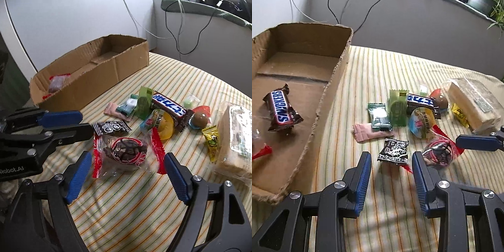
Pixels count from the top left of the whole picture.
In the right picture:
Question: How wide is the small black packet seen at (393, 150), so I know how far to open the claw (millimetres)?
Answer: 25 millimetres

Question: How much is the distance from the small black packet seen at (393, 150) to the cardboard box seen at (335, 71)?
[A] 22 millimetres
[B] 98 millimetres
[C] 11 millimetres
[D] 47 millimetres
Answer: [B] 98 millimetres

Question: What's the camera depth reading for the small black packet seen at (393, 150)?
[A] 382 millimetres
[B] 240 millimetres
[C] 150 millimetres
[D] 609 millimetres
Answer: [C] 150 millimetres

